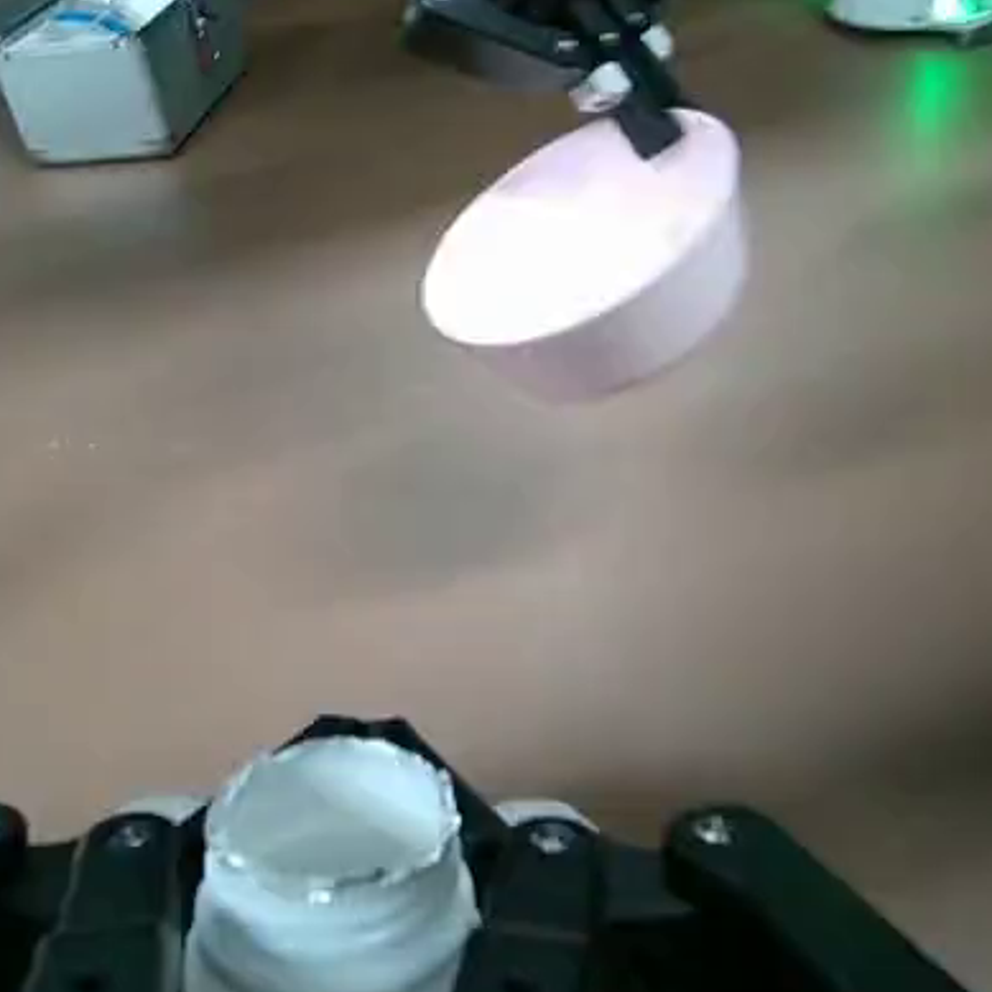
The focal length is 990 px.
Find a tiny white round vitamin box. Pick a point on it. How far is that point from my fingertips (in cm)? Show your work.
Where the fingertips would meet: at (367, 753), depth ≈ 15.6 cm
Tiny white round vitamin box: at (327, 863), depth ≈ 10.0 cm
Forward = object depth - fingertip depth = 10.0 - 15.6 = -5.6 cm
Right of the fingertips ≈ -0.1 cm
Down from the fingertips ≈ -0.7 cm
Total distance = √(forward² + right² + down²) = √((-5.6)² + (-0.1)² + (-0.7)²) = 5.6 cm
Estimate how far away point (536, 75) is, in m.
0.36
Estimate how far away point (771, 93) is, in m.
0.87
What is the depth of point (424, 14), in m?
0.34
